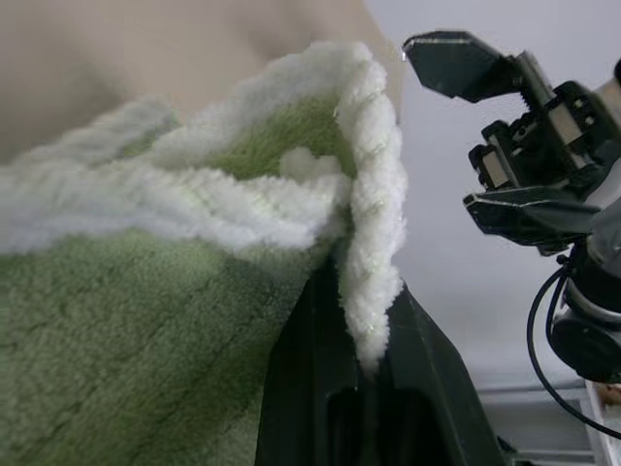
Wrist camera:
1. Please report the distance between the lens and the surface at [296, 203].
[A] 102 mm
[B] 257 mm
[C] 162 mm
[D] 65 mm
[D] 65 mm
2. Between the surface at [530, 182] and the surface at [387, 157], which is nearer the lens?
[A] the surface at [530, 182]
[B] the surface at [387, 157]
[B] the surface at [387, 157]
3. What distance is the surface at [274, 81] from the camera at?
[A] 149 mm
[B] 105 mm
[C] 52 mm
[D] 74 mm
[D] 74 mm
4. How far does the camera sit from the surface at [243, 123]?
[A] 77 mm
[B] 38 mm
[A] 77 mm
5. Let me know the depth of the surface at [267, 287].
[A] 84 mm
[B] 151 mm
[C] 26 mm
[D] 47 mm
[A] 84 mm
